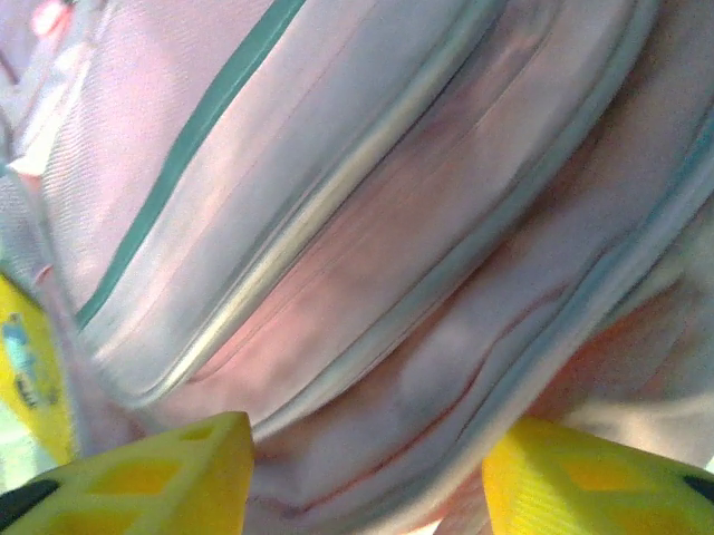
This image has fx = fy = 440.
Find the distance between the surface at (63, 185) and the surface at (497, 408). Report lengths in inches.
8.0 inches.
How far back from the lens is the surface at (63, 185)? Report lengths in inches.
7.7 inches.
Under 20 inches from the camera, the surface at (45, 117)?
Yep.
Straight-line distance, the surface at (540, 342) to the surface at (665, 467)? Report lengths in inches.
1.2 inches.
How far is it from the surface at (269, 250) over to the surface at (45, 117)? Report lengths in inches.
6.9 inches.
